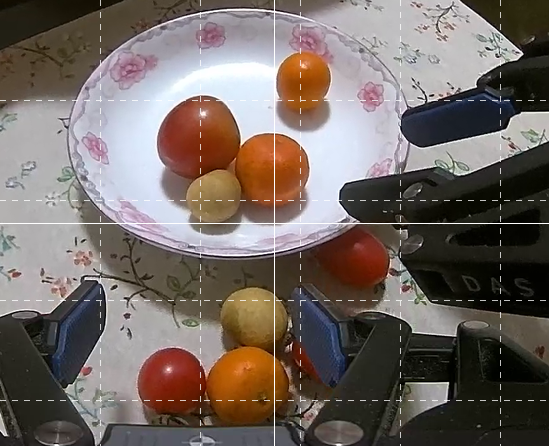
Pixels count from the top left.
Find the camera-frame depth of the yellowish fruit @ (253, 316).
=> About 190 millimetres from the camera.
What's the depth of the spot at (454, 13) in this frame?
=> Close to 344 millimetres.
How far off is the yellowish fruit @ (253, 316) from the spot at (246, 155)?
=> I get 76 millimetres.
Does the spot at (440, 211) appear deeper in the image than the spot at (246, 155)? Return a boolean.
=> false
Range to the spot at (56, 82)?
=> It's roughly 294 millimetres from the lens.
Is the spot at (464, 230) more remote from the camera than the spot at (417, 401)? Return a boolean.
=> false
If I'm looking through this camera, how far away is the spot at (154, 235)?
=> Looks like 197 millimetres.
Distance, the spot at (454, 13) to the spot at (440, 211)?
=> About 291 millimetres, straight-line.
